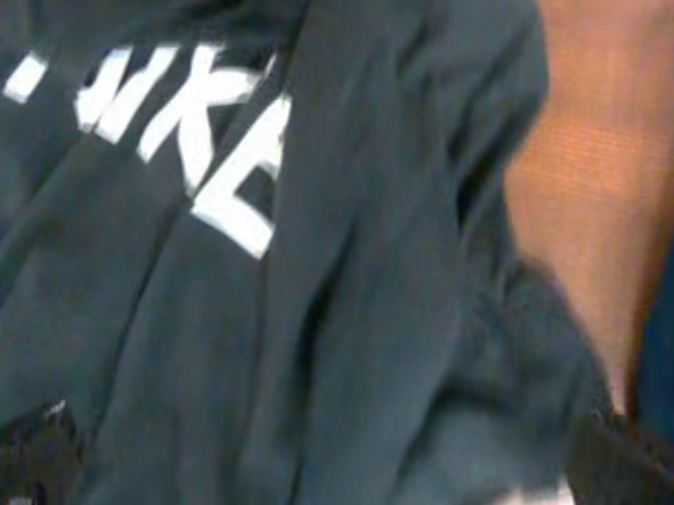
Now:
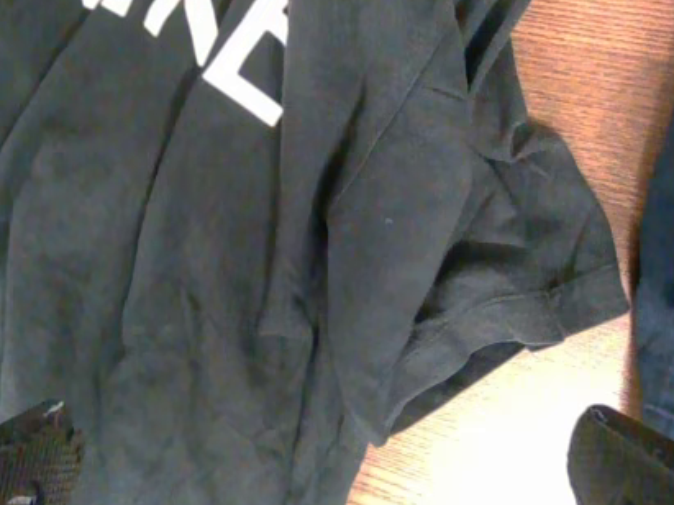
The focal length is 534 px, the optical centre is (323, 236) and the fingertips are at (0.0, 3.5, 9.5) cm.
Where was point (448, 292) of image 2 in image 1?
[438, 434]
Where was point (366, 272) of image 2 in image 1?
[353, 409]
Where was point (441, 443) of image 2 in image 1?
out of view
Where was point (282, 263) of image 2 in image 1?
[267, 390]
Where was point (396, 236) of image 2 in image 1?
[385, 373]
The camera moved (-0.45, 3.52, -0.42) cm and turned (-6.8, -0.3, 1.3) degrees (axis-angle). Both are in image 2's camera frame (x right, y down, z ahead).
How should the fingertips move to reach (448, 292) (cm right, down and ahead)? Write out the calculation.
Same point in image 1: (438, 434)
Lens distortion: small
Corrected for the turn = (438, 434) rotated by (6.8, 0.3, -1.3) degrees = (440, 362)
Shift in y = 362 − 292 = 70 px
Pixels from centre = 362 − 236 = 126 px
Depth = (focal length × move down − pixels from centre × move ahead) / shift = (534 × 3.52 − 126 × (-0.42)) / 70 = (1879.68 − (-52.92)) / 70 = 1932.6 / 70 = 27.6 cm
Right of the camera = (x − centre x) × depth / focal length = (448 − 323) × 27.6 / 534 = 6.5 cm
Down from the camera = (y − centre y) × depth / focal length = (292 − 236) × 27.6 / 534 = 2.9 cm
Offset = (right, down, depth) − fingertips = (6.5, 2.9, 27.6) − (0.0, 3.5, 9.5) = (6.5, -0.6, 18.1) cm
Between the fingers? no
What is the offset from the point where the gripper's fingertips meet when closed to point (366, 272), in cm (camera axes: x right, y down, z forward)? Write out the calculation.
Same point in image 1: (353, 409)
Lens distortion: small
Corrected for the turn = (353, 409) rotated by (6.8, 0.3, -1.3) degrees = (358, 341)
Shift in y = 341 − 272 = 69 px
Pixels from centre = 341 − 236 = 105 px
Depth = (focal length × move down − pixels from centre × move ahead) / shift = (534 × 3.52 − 105 × (-0.42)) / 69 = (1879.68 − (-44.1)) / 69 = 1923.78 / 69 = 27.9 cm
Right of the camera = (x − centre x) × depth / focal length = (366 − 323) × 27.9 / 534 = 2.2 cm
Down from the camera = (y − centre y) × depth / focal length = (272 − 236) × 27.9 / 534 = 1.9 cm
Offset = (right, down, depth) − fingertips = (2.2, 1.9, 27.9) − (0.0, 3.5, 9.5) = (2.2, -1.6, 18.4) cm
Between the fingers? no
